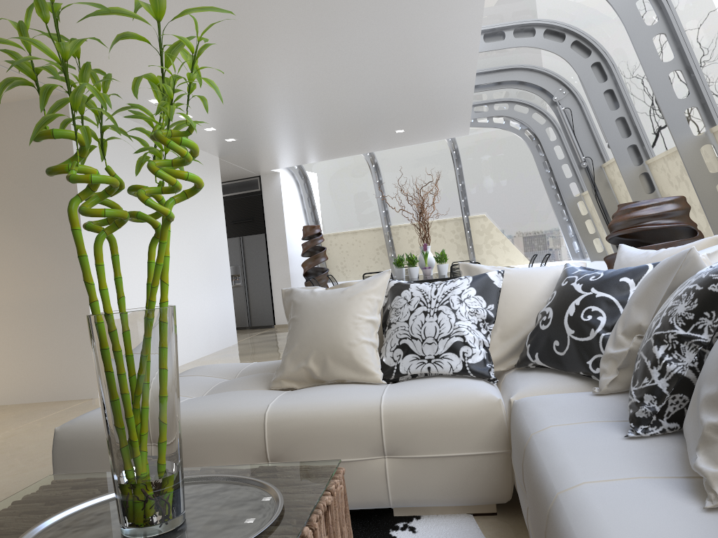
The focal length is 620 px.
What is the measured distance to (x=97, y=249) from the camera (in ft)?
4.50

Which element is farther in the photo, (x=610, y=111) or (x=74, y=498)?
(x=610, y=111)

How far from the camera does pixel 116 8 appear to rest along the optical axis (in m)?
1.50

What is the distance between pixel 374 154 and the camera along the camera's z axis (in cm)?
1158

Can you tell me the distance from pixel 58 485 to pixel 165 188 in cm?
108

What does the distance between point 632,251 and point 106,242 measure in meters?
5.15

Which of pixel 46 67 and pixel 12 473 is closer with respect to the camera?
pixel 46 67

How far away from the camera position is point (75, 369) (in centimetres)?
591

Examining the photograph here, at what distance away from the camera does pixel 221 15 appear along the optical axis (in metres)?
4.50

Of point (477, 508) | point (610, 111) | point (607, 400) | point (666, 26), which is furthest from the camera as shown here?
point (610, 111)

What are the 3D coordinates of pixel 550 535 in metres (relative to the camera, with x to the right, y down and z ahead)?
(0.40, 0.56, 1.30)

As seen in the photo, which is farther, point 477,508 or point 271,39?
point 271,39

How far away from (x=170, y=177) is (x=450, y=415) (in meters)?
1.44

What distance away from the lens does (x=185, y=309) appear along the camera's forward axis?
7938 mm

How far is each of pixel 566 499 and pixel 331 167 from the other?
11.1 metres

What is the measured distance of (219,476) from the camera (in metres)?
1.77

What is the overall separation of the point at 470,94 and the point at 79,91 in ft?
21.8

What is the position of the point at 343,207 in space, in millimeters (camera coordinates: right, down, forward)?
(-313, -1232, 12341)

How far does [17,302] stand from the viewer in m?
5.99

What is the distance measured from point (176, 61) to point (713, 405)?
511 cm

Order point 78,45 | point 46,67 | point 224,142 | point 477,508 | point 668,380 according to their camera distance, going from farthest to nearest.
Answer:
1. point 224,142
2. point 477,508
3. point 668,380
4. point 46,67
5. point 78,45

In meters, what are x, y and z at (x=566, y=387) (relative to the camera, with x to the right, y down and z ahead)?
(0.77, 0.44, 2.29)

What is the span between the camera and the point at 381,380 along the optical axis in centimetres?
265
